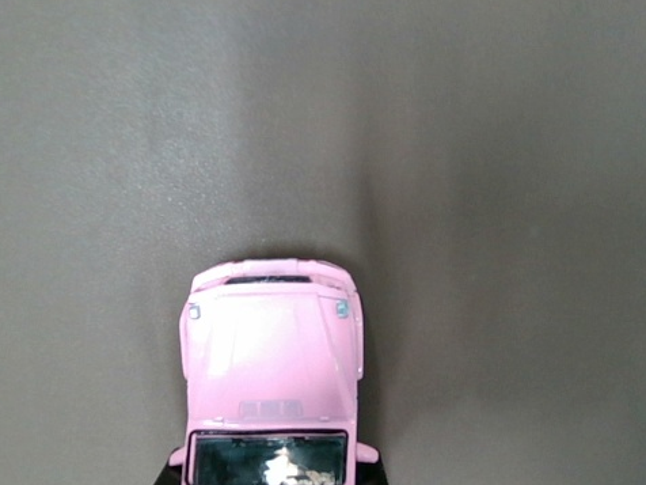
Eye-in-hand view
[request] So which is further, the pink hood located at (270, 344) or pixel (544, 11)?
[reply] My answer is pixel (544, 11).
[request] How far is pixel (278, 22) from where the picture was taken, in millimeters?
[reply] Roughly 154 mm from the viewpoint.
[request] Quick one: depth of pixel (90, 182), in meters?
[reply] Estimated at 0.162 m.
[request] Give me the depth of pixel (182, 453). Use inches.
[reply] About 5.7 in from the camera.
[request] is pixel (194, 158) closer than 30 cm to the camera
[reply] Yes.
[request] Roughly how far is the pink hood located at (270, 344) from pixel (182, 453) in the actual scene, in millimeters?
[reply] They're about 47 mm apart.
